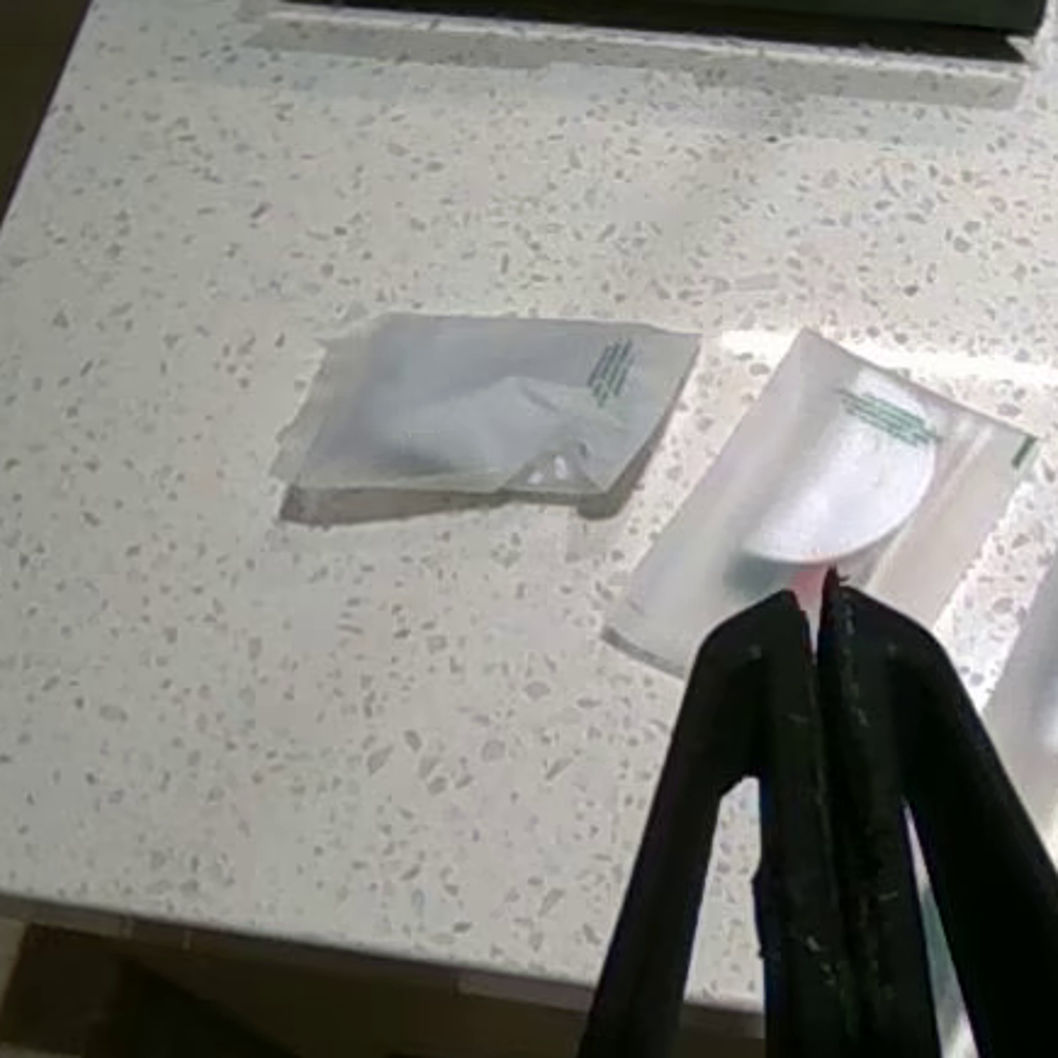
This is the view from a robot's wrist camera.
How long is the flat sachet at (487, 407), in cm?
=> 9.4cm
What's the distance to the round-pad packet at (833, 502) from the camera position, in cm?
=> 37.4cm
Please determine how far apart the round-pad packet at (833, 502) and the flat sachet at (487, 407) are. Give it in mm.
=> 86mm
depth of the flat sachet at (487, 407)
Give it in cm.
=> 38.0cm
